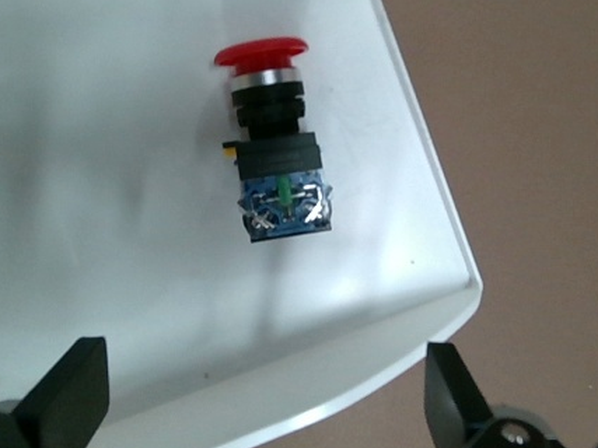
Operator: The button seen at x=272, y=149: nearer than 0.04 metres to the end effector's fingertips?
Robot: No
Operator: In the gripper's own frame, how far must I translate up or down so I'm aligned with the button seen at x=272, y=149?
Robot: Up by 0.056 metres
